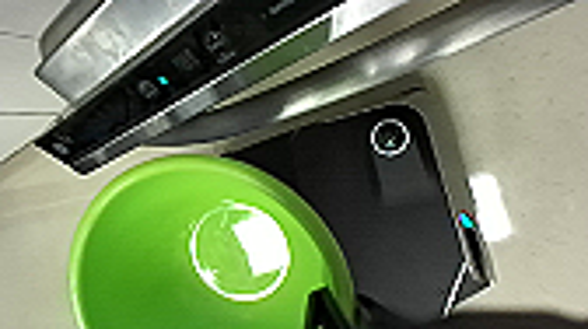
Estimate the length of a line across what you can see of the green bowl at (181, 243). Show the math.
True size ≈ 13.4 cm
Endpoints: (75, 243), (334, 243)
Apparent size = 334 - 75 = 259 px
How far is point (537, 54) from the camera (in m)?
0.60
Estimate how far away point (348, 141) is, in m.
0.50
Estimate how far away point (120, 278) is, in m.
0.17
